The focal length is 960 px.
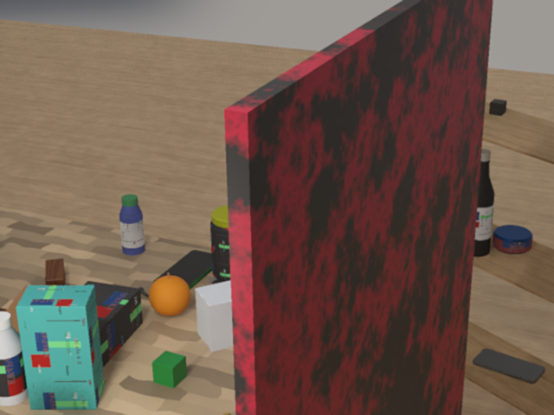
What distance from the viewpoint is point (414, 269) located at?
126.2cm

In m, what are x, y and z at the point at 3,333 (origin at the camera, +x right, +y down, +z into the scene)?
(-0.381, 0.175, 1.330)

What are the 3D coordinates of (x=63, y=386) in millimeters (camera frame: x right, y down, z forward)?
(-299, 251, 1338)

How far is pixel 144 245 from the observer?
181.3 centimetres

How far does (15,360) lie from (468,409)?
1486 mm

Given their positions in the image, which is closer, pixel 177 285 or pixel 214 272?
pixel 177 285

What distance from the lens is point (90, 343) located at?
1316mm

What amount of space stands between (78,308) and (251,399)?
0.519 meters

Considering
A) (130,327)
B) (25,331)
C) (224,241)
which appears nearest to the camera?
(25,331)

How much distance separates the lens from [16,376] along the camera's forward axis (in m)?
1.353

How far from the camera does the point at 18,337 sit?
1.349 meters

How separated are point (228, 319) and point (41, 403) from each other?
306mm

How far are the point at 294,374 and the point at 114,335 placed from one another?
0.628 m

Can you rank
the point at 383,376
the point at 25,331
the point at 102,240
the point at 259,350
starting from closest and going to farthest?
1. the point at 259,350
2. the point at 383,376
3. the point at 25,331
4. the point at 102,240

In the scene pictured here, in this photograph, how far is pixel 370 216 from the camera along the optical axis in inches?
41.26

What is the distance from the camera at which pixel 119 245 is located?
1841mm

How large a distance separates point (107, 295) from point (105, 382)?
16.3cm

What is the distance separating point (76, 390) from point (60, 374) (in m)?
0.033

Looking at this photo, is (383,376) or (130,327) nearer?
(383,376)

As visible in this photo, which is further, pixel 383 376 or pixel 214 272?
pixel 214 272

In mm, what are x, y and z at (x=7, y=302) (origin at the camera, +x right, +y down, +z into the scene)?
(-464, 163, 1644)

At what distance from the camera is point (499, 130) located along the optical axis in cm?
195.2

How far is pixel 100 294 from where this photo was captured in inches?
60.21
